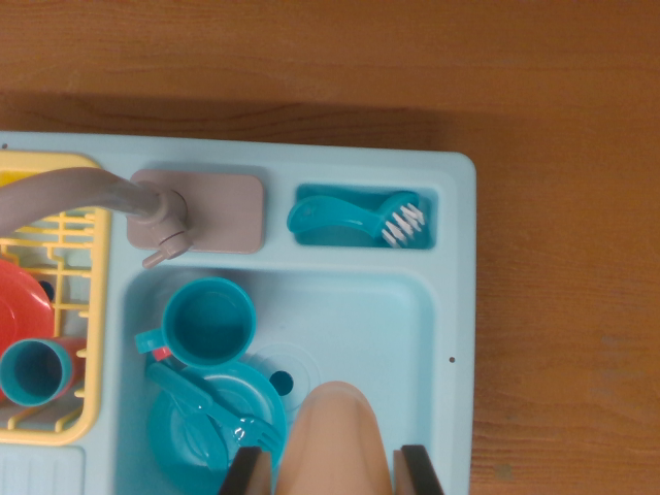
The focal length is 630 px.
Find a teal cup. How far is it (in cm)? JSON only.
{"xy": [209, 322], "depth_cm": 44.2}
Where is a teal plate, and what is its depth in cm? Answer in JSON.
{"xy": [175, 433], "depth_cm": 45.5}
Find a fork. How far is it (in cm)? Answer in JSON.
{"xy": [201, 398], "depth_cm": 44.8}
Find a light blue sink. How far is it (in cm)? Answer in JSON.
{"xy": [454, 308], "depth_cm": 40.3}
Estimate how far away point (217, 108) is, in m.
0.506
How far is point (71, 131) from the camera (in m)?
0.506
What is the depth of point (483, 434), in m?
0.500
